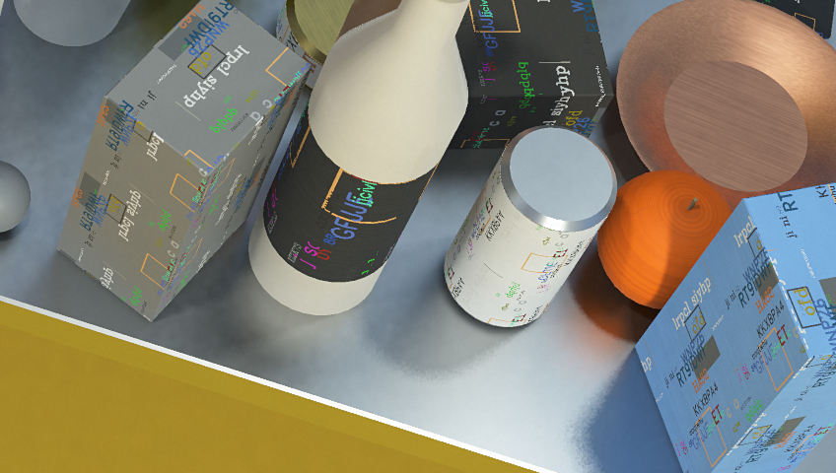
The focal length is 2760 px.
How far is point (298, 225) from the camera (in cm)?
147.6
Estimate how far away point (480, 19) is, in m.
1.60
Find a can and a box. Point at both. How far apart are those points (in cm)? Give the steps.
Can: at (529, 225), depth ≈ 147.3 cm
Box: at (180, 154), depth ≈ 137.8 cm
Offset across the image ≈ 18.2 cm
Depth offset = 147.3 - 137.8 = 9.5 cm
Straight-line distance = √(offset across the image² + depth offset²) = √(18.2² + 9.5²) = 20.5 cm
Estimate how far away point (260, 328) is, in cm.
153.0
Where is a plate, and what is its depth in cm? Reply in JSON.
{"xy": [731, 97], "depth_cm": 168.8}
